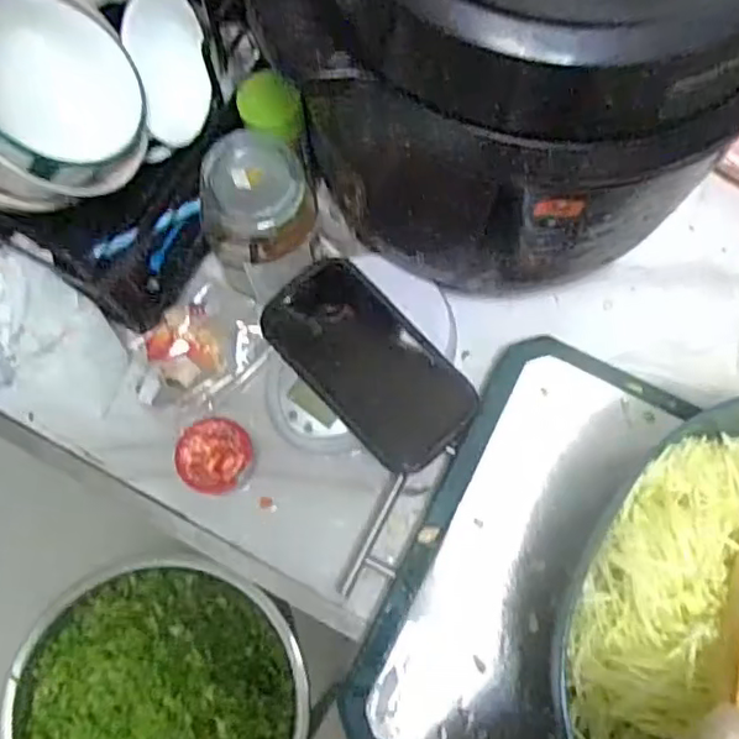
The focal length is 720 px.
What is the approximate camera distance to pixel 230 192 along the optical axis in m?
0.451

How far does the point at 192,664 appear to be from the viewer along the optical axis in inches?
25.83

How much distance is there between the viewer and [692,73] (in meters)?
0.315

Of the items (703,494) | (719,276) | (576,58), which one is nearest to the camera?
(576,58)

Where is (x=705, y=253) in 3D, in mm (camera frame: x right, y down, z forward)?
(268, -92, 577)

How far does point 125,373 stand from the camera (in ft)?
1.748

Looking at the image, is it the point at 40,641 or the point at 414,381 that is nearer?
the point at 414,381

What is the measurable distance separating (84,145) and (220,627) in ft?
1.458

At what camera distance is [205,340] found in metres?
0.531

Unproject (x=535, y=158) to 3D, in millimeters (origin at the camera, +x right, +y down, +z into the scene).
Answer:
(80, -101, 348)

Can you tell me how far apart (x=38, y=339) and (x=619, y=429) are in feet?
1.361

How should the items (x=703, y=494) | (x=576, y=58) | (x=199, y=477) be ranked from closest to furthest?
(x=576, y=58)
(x=703, y=494)
(x=199, y=477)

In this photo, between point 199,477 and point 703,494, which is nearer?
point 703,494

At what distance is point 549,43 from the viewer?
0.292 m

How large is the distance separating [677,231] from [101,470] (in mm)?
484

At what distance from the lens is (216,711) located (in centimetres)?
65.7

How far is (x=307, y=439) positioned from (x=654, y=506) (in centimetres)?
23.8

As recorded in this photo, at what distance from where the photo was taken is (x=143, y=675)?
650 mm

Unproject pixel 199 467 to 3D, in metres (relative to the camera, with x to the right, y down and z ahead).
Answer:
(-0.117, 0.067, 0.496)

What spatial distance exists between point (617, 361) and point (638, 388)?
0.042m

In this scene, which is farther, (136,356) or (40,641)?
(40,641)

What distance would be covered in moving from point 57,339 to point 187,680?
0.338 metres

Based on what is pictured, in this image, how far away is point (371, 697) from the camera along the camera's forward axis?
1.542ft
